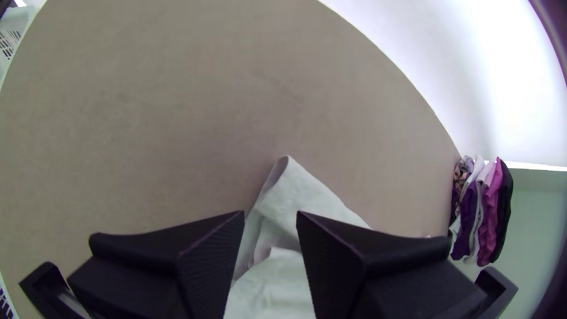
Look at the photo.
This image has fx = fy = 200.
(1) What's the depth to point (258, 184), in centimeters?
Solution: 16.3
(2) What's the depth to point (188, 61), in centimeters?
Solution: 13.4
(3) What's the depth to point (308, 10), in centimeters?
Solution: 17.9
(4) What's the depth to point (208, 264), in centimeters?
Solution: 5.9
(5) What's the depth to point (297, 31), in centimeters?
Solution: 17.4
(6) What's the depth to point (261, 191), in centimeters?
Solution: 16.1
